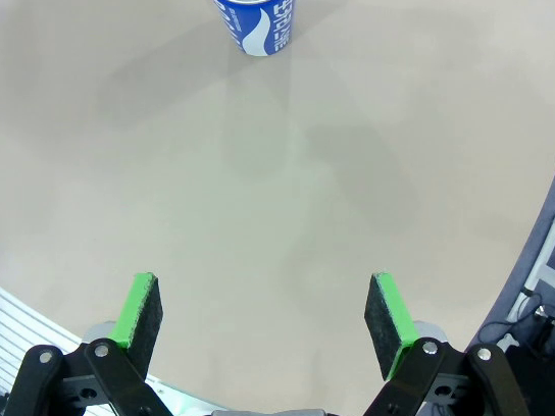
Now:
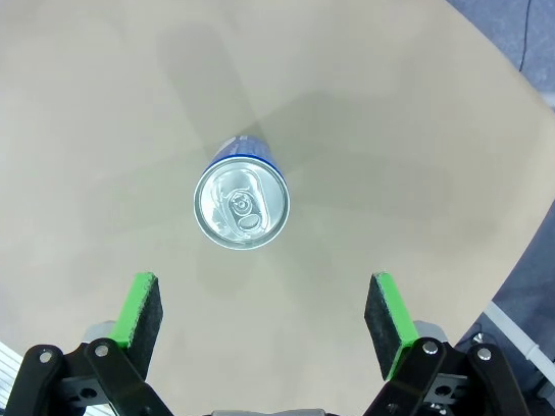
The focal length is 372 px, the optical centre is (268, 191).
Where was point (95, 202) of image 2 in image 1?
[111, 95]
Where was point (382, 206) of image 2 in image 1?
[410, 59]
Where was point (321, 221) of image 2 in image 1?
[351, 80]
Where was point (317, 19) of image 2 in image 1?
out of view
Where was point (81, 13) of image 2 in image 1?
out of view
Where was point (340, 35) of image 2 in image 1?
out of view
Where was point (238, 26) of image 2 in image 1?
out of view
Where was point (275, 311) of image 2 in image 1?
[317, 195]
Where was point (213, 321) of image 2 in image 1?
[247, 218]
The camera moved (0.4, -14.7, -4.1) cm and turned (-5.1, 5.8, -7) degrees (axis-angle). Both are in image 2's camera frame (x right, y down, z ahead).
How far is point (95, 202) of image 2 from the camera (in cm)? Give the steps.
Same point in image 1: (111, 95)
Lens distortion: too large to triangulate
Depth by eye ≈ 33.3 cm
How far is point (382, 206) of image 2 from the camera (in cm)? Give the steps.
Same point in image 1: (410, 59)
Lens distortion: too large to triangulate
Depth by eye ≈ 34.9 cm
